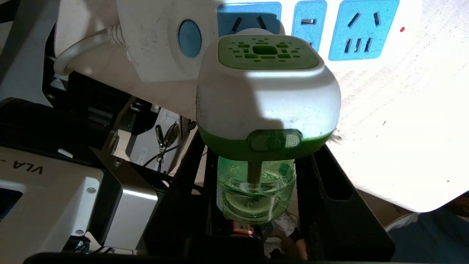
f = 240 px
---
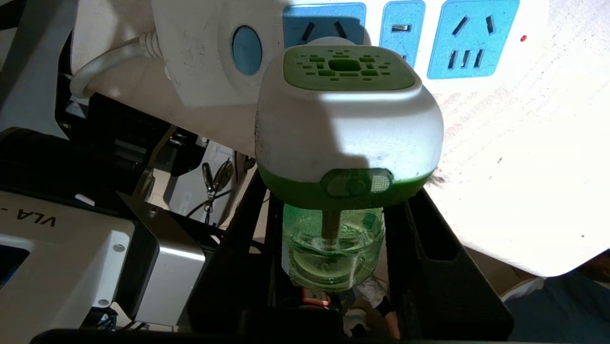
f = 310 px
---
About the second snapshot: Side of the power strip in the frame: right.
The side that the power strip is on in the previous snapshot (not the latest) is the right.
